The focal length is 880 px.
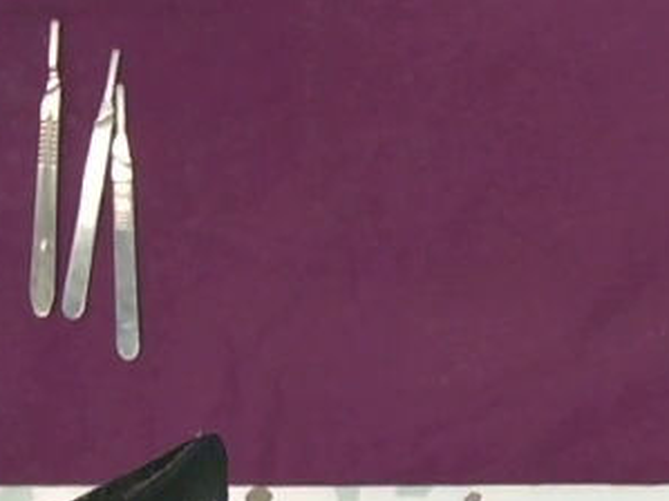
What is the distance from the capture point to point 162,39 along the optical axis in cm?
42.4

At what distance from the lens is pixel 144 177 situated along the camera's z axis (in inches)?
16.83

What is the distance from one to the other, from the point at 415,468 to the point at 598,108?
0.177 metres

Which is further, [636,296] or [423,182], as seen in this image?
[423,182]

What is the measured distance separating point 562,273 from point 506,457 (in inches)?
3.35

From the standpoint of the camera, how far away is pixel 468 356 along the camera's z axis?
0.383 metres

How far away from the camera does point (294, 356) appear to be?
0.407 metres

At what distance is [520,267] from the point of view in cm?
37.6

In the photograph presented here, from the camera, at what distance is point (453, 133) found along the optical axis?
38.4cm

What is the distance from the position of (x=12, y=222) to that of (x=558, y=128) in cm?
25.9

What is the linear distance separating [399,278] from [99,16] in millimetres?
181

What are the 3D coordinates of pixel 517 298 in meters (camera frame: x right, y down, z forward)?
(0.079, 0.021, 0.376)

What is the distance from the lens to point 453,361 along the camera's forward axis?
15.16 inches

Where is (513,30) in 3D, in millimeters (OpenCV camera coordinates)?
(76, -93, 376)

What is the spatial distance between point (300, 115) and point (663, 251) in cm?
16.9

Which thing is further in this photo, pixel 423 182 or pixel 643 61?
pixel 423 182

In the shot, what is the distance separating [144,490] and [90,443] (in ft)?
1.114

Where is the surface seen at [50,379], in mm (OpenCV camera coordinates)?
(-134, 63, 444)

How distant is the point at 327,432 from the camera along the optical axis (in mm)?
403

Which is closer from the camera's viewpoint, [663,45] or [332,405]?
[663,45]

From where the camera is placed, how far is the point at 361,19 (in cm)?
39.6
